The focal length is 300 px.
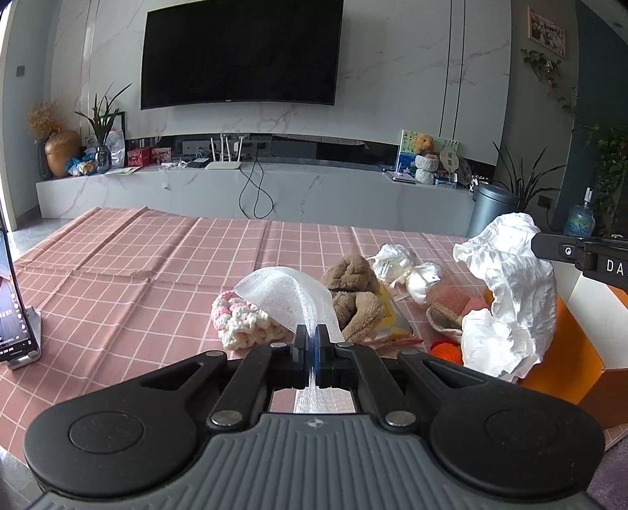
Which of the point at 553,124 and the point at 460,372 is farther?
the point at 553,124

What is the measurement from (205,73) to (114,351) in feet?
5.483

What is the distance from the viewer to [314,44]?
1336mm

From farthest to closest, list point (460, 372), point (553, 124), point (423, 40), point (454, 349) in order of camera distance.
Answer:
point (553, 124) > point (423, 40) > point (454, 349) > point (460, 372)

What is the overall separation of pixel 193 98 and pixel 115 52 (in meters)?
0.836

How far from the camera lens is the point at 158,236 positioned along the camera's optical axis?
1.821ft

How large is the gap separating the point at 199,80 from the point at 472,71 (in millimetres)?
1711

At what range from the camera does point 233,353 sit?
0.309m

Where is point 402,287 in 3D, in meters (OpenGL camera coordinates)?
(0.140, -0.051, -0.453)

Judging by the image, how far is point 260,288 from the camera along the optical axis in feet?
0.574

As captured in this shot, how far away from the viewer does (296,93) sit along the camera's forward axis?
1.481 metres

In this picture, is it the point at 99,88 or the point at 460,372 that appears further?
the point at 99,88

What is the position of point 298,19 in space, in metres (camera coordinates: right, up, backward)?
(-0.092, 1.322, -1.259)

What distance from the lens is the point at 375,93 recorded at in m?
1.555

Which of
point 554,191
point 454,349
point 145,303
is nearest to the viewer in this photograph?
point 454,349

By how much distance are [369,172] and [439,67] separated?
2.813 feet

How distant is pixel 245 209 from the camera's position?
163.3 centimetres

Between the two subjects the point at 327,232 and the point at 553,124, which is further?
the point at 553,124

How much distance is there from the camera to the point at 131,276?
0.409 metres

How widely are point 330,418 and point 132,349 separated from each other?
1.075 ft

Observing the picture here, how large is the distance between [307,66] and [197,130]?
792 millimetres

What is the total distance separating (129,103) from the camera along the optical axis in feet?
5.002

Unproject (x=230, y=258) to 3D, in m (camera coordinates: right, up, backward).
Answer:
(-0.145, -0.005, -0.499)
